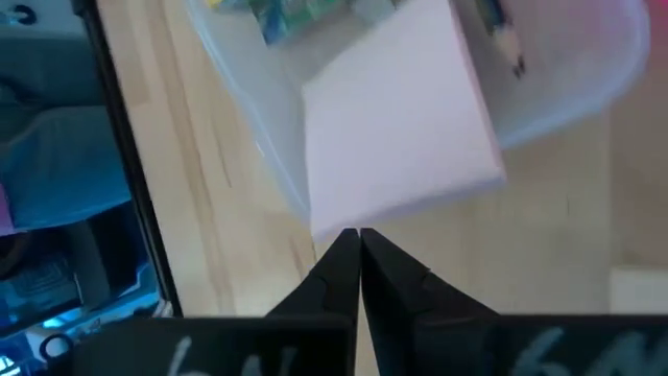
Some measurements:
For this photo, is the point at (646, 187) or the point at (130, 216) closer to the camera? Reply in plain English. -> The point at (646, 187) is nearer the lens.
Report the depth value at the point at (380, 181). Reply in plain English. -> 0.116 m, roughly.
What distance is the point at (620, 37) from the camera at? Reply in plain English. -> Depth: 0.105 m.
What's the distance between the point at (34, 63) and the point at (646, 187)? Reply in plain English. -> Just about 0.853 m.
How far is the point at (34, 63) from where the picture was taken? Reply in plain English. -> The point at (34, 63) sits about 0.615 m away.
